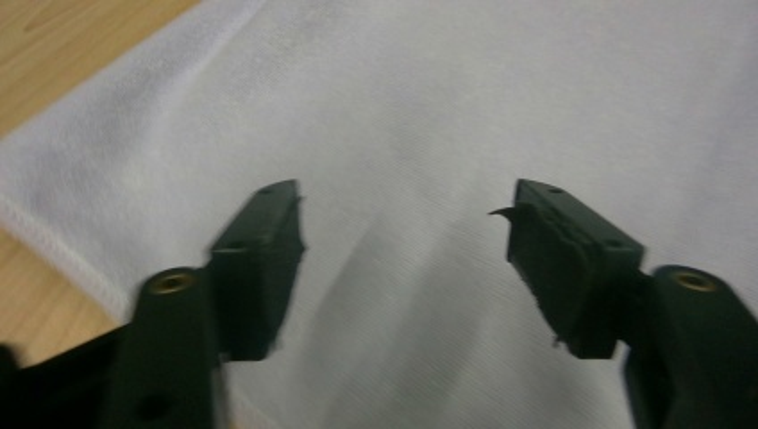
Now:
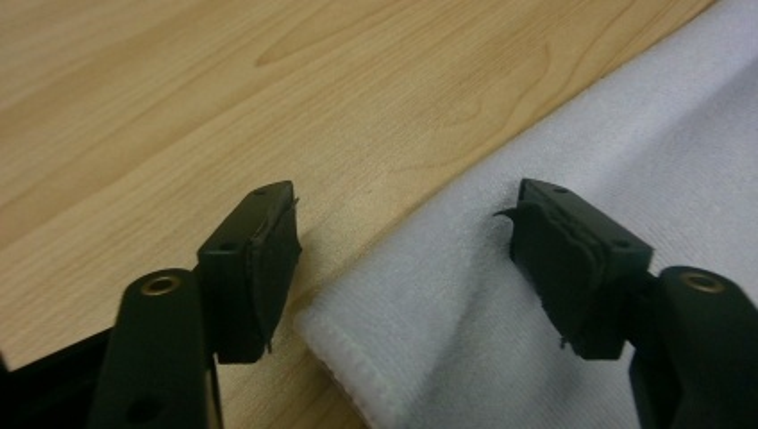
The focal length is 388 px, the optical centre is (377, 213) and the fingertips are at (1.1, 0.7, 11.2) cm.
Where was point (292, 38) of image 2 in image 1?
[50, 9]
